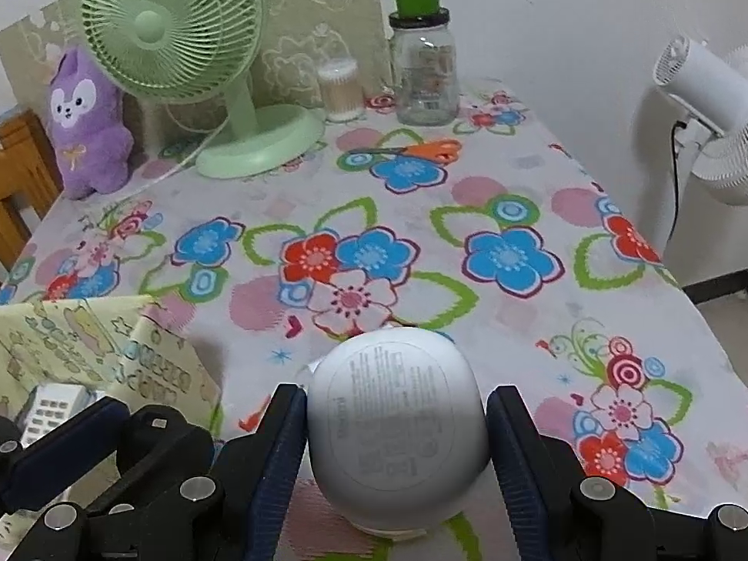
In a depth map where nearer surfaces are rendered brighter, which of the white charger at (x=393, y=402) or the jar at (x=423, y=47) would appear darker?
the jar
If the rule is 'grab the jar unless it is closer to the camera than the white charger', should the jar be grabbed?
yes
